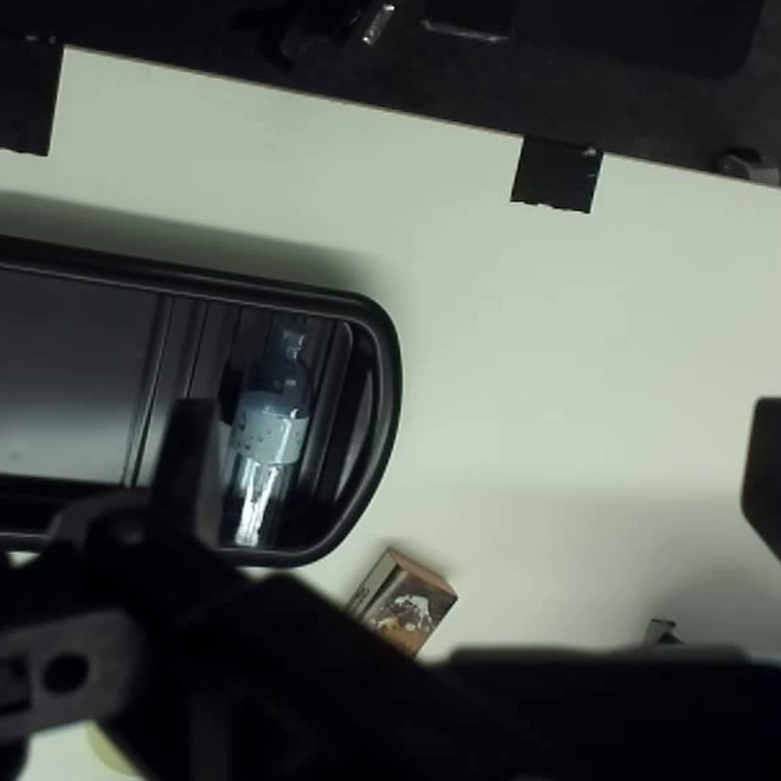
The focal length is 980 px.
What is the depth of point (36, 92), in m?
0.44
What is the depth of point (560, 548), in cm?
60.0
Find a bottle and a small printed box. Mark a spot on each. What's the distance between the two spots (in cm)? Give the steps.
Bottle: at (269, 421), depth ≈ 48.0 cm
Small printed box: at (406, 604), depth ≈ 53.6 cm
Offset in the image plane ≈ 13.0 cm
Depth offset = 53.6 - 48.0 = 5.6 cm
Total distance = √(offset in the image plane² + depth offset²) = √(13.0² + 5.6²) = 14.2 cm
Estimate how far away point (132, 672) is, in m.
0.12
